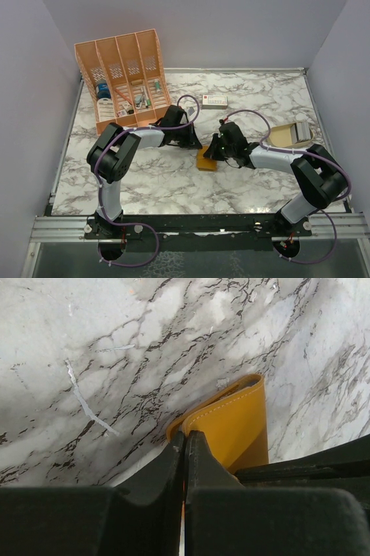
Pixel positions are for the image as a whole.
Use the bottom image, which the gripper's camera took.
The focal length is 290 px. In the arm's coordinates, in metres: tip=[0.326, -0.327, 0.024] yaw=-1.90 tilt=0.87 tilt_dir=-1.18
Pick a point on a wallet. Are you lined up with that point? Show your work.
Wallet: at (236, 419)
Where the gripper would land, going straight down: (172, 428)
Error right in the picture ≈ 0.036 m
Error up in the picture ≈ 0.000 m
Picture right, in the arm's axes = (cos(yaw), sin(yaw)) = (cos(-1.90), sin(-1.90)) = (-0.323, -0.946)
Picture up, in the arm's axes = (-sin(yaw), cos(yaw)) = (0.946, -0.323)
Move = error right * picture right + error up * picture up = 0.036 * (-0.323, -0.946) + 0.000 * (0.946, -0.323) = (-0.012, -0.034) m
Target = tip + move = (0.326, -0.327) + (-0.012, -0.034) = (0.314, -0.361) m
Length of the move = sqrt((-0.012)^2 + (-0.034)^2) = 0.036 m
Lined up (within 0.02 m)? 0.036 >= 0.02, so no
